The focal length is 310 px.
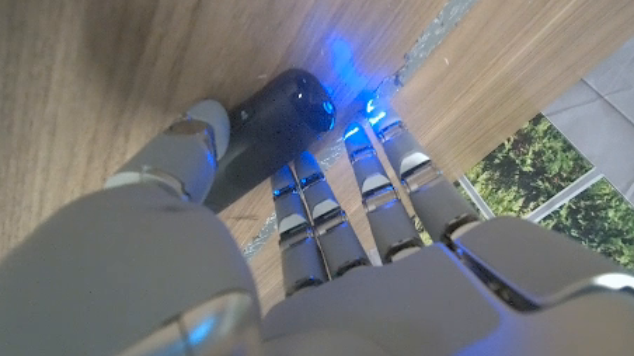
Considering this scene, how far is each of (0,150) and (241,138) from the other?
7.9cm

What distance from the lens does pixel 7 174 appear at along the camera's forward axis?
12.7 centimetres

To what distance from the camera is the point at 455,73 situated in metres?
0.202

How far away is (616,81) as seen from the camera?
293 mm

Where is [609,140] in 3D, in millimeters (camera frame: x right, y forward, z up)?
(299, 295, 35)

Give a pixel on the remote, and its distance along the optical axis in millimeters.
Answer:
(272, 119), 139 millimeters

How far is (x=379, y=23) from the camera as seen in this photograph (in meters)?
0.142

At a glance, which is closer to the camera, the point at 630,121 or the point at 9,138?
the point at 9,138

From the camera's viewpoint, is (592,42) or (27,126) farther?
(592,42)

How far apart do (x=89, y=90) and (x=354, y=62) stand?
0.106 m

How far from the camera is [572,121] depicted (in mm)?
318

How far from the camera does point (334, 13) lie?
0.423ft

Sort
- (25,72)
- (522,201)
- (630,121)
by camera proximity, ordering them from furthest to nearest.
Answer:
(522,201)
(630,121)
(25,72)

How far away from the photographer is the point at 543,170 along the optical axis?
0.335 metres

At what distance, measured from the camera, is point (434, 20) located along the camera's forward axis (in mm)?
155

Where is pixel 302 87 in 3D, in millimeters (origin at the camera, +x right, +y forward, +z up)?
(-6, 138, 36)

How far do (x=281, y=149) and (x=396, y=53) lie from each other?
0.249 feet

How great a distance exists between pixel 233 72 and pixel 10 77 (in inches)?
2.54
